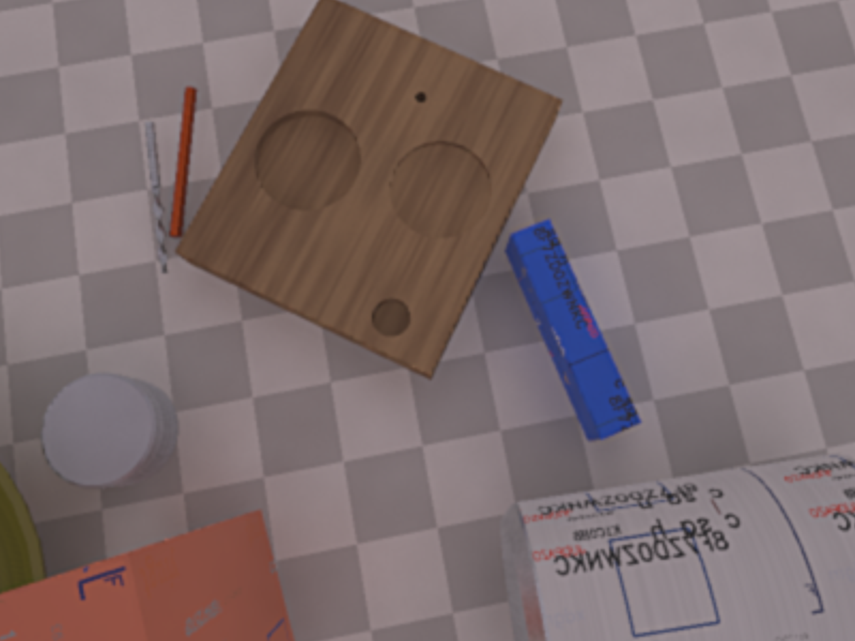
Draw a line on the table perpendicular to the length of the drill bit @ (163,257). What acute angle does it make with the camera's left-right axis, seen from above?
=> Around 5°
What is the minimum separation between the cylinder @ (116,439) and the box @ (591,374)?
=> Around 131mm
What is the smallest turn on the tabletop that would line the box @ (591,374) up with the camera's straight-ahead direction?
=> Around 18°
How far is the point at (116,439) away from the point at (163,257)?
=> Around 70mm
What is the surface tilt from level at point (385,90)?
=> Around 0°
